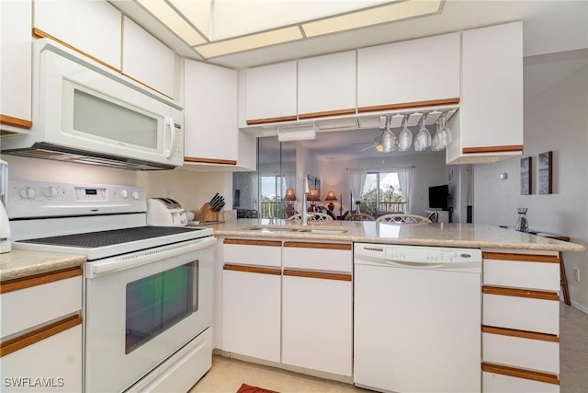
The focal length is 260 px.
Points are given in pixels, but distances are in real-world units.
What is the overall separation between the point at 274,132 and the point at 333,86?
0.63m

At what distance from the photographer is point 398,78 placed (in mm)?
1732

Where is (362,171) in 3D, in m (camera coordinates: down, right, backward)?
(-0.79, 2.18, -8.27)

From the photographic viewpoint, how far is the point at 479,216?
16.4 ft

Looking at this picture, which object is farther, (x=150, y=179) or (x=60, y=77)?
(x=150, y=179)

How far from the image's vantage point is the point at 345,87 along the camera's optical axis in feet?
6.04

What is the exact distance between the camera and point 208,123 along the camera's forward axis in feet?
6.59

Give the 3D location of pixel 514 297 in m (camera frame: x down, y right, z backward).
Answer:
(0.48, 1.05, -1.24)

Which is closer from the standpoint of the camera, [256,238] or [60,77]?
[60,77]

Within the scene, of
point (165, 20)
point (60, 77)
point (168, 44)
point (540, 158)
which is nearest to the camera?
point (60, 77)

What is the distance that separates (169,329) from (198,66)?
1800 millimetres

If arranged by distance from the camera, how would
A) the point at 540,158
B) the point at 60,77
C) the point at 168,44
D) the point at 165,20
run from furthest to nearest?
the point at 540,158 > the point at 168,44 > the point at 165,20 > the point at 60,77

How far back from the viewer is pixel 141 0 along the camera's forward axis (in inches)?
53.6

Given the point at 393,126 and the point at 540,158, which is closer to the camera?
the point at 393,126

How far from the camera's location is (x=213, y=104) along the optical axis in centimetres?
204

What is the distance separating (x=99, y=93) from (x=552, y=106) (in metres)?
4.47

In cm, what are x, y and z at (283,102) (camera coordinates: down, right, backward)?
(-72, -8, -199)

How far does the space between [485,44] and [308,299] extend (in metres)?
1.90

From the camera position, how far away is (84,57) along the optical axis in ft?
3.90

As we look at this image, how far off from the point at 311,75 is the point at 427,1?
32.0 inches

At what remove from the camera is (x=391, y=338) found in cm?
140

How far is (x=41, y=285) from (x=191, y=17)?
1509 millimetres

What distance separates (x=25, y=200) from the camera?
1181mm
